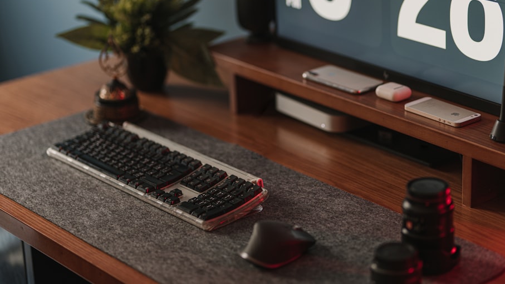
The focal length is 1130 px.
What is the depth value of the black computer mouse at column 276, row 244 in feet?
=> 4.9 ft
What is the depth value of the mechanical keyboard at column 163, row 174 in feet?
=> 5.6 ft
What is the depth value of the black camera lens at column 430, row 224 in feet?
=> 4.8 ft
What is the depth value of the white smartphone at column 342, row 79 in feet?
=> 6.0 ft
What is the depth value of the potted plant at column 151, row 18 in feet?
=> 6.8 ft
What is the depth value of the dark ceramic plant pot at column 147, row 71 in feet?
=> 6.8 ft
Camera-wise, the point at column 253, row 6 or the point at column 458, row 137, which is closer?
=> the point at column 458, row 137
